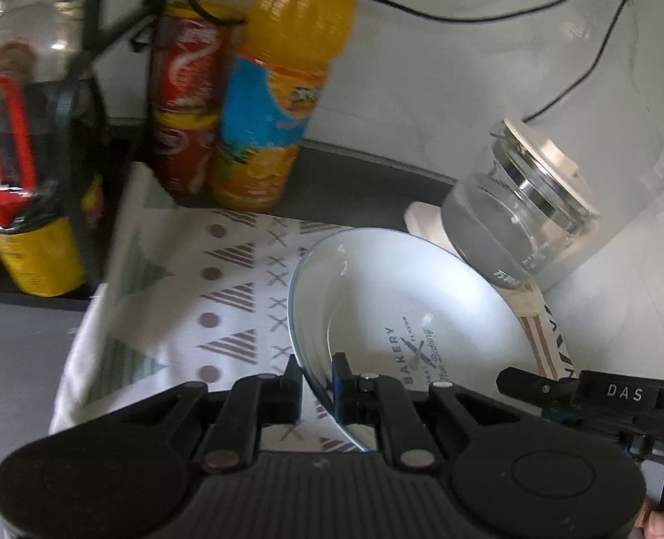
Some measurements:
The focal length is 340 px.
How far away does the red cola bottle seen at (x=184, y=103) sit from the point where this was shot? -> 25.0 cm.
What is the distance between the camera and the surface at (x=362, y=26)? -> 27.3 cm.
In this image, which is closer: the orange juice bottle seen at (x=274, y=99) or the dark counter seen at (x=364, y=180)? -> The orange juice bottle.
what's the real distance the orange juice bottle seen at (x=274, y=99) to the surface at (x=134, y=414) -> 24.5 cm.
How far into the scene is the white plate seen at (x=395, y=305), counting from the camera? -> 21.8 cm.
Range to the patterned cloth seen at (x=166, y=305)? -> 25.8 cm.
